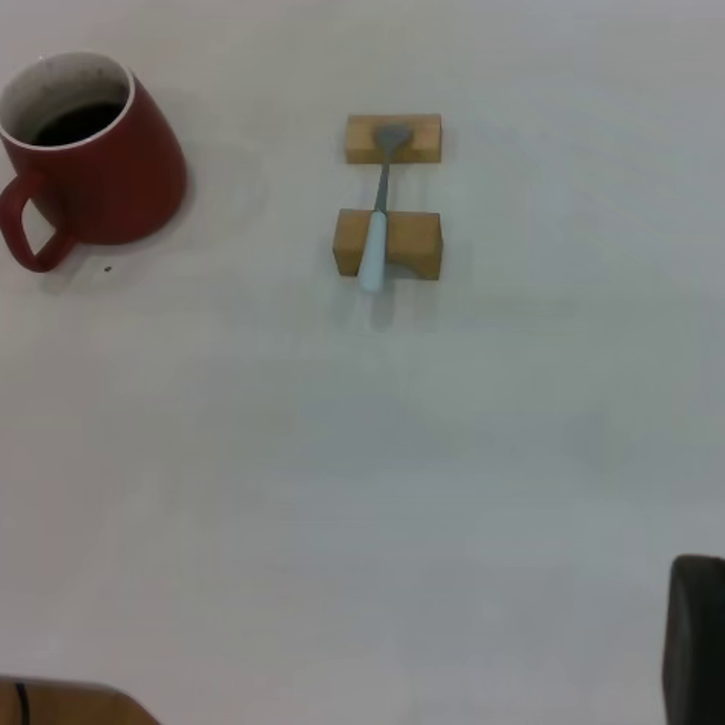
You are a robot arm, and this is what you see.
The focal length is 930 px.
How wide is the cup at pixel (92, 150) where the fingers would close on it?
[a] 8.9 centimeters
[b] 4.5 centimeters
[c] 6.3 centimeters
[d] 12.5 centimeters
a
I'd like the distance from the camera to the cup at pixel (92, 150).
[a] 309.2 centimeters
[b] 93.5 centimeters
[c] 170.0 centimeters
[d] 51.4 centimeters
d
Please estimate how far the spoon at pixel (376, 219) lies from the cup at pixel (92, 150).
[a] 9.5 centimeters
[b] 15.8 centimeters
b
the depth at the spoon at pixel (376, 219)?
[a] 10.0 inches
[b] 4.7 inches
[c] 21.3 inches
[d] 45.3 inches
c
